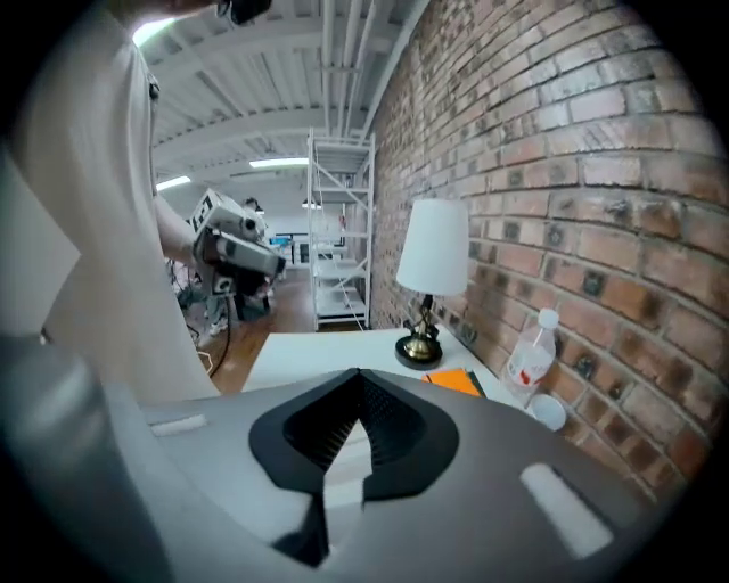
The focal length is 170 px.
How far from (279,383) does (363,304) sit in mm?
1723

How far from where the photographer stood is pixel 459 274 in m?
0.307

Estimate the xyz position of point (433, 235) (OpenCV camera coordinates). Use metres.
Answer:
(0.125, -0.096, 0.297)

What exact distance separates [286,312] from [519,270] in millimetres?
2283

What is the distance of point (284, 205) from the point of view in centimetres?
369.2

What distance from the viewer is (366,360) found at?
432mm

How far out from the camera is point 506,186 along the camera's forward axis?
0.308 m

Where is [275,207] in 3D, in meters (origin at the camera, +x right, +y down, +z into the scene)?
(-2.200, -1.940, 3.678)

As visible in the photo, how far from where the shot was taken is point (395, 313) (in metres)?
1.094

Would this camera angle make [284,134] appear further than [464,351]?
Yes

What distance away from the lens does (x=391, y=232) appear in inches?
44.82

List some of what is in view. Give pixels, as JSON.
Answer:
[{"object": "metal rack", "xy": [340, 229]}, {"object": "white cup", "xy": [549, 411]}]

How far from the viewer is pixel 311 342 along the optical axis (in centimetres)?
49.5

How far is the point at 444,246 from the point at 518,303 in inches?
9.07

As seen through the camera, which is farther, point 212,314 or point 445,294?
point 212,314

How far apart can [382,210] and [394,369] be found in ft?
4.093

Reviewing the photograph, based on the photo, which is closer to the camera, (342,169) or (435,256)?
(435,256)

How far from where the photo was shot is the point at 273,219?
3.745m
